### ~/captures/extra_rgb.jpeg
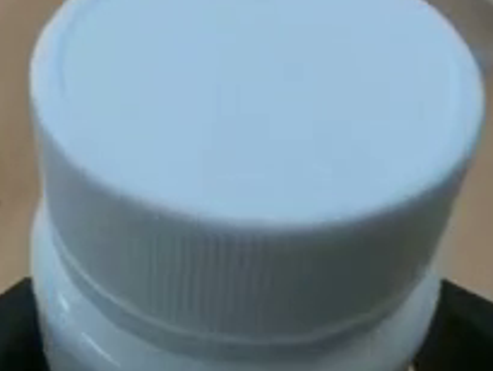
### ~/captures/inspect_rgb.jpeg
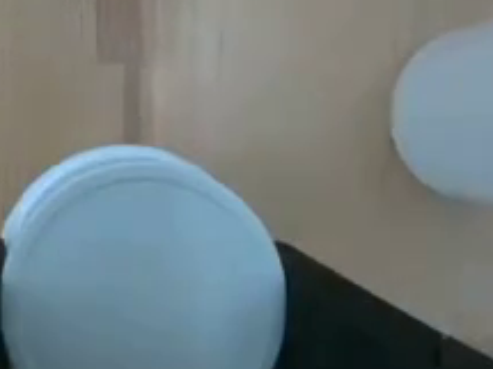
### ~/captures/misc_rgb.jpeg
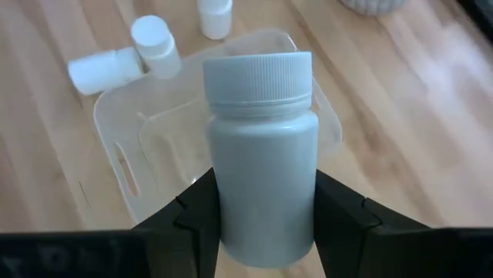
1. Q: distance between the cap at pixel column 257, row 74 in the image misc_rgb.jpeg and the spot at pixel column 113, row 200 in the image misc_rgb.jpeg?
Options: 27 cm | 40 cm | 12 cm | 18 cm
27 cm
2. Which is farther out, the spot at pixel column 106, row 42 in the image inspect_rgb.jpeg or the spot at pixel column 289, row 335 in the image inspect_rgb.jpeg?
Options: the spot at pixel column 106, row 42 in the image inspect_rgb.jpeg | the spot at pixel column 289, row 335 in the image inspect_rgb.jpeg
the spot at pixel column 106, row 42 in the image inspect_rgb.jpeg
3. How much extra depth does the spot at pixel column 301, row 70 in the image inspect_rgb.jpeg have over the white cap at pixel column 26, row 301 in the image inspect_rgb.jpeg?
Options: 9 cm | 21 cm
9 cm
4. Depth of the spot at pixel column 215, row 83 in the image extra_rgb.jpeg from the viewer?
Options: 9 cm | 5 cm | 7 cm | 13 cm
7 cm
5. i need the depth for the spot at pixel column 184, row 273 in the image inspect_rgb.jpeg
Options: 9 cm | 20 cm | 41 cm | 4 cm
9 cm
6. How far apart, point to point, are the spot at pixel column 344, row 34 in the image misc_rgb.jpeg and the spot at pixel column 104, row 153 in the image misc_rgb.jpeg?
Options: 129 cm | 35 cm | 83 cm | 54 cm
35 cm
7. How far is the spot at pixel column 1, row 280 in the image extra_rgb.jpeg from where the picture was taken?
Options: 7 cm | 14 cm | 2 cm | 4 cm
14 cm
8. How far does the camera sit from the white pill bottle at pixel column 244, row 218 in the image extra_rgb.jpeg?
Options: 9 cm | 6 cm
6 cm
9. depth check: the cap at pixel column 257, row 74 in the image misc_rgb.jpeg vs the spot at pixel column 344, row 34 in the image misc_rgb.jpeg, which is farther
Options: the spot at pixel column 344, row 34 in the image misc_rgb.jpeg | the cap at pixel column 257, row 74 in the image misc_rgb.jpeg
the spot at pixel column 344, row 34 in the image misc_rgb.jpeg
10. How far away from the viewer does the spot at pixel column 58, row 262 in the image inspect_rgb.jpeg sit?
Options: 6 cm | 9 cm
9 cm
